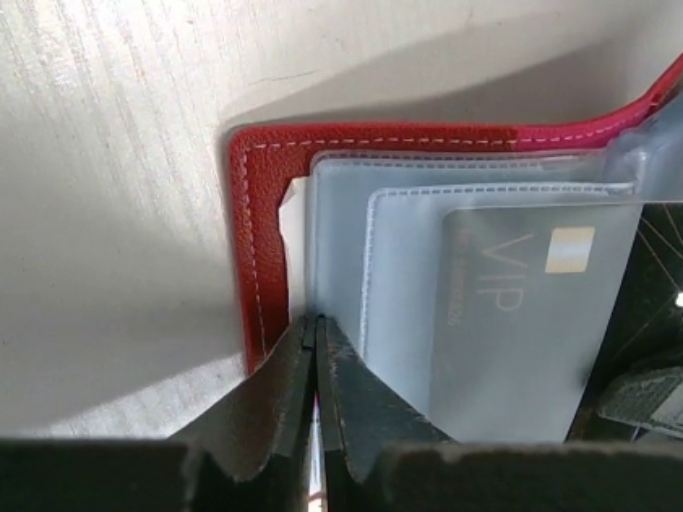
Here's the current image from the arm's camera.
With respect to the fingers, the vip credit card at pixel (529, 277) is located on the right.
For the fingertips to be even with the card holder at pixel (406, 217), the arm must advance 1.1cm.
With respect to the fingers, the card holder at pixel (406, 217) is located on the right.
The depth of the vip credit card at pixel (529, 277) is 14.1cm.
